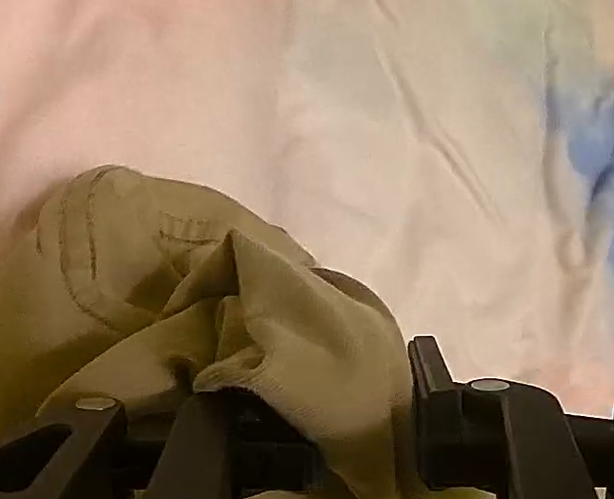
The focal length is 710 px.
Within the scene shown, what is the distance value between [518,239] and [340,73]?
0.129 meters

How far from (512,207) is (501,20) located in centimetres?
13.6

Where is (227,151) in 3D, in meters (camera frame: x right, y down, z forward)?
(-0.026, -0.031, 0.225)

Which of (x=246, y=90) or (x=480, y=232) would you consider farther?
(x=480, y=232)

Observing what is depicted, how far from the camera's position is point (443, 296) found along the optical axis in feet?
0.963

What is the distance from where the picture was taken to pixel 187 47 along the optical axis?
0.225 metres

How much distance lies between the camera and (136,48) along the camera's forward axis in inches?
8.52

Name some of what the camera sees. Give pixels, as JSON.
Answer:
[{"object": "olive-tan garment", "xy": [141, 277]}]

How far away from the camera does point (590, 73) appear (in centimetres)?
47.2

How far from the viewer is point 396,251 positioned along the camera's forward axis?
0.281 meters

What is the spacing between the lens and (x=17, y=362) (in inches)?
5.70

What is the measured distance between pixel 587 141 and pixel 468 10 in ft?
0.406

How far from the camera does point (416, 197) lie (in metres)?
0.301

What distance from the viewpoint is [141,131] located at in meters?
0.209

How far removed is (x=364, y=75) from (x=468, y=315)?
115 millimetres

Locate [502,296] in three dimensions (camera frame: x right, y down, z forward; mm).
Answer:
(91, 23, 323)

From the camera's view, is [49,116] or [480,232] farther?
[480,232]
